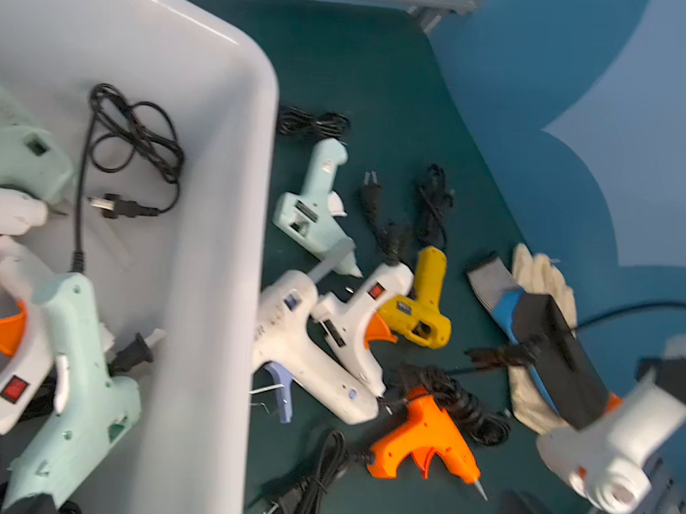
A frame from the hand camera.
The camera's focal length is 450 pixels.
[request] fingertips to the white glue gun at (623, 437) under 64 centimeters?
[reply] Yes
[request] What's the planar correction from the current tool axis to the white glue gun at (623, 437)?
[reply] Right by 19.6 centimeters, then down by 12.2 centimeters
